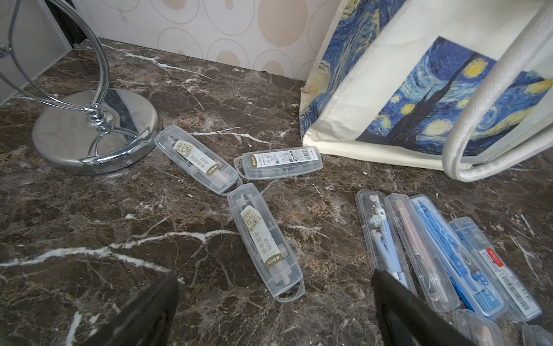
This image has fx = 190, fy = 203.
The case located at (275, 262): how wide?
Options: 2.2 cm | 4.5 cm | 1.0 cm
4.5 cm
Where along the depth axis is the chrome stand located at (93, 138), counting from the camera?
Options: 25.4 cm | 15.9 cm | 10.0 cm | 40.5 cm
25.4 cm
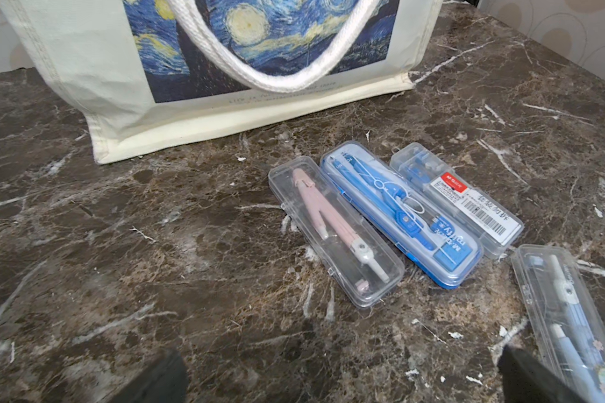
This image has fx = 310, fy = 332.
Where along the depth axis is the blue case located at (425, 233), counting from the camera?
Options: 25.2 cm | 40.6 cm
25.2 cm
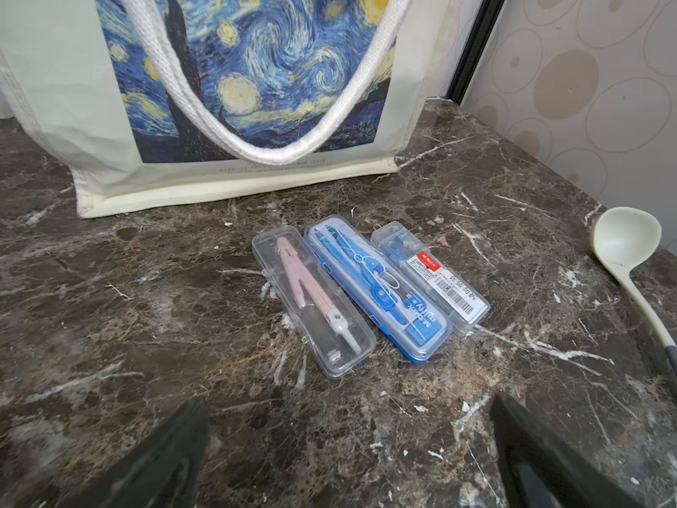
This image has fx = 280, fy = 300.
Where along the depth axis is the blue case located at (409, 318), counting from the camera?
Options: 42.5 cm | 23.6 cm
23.6 cm
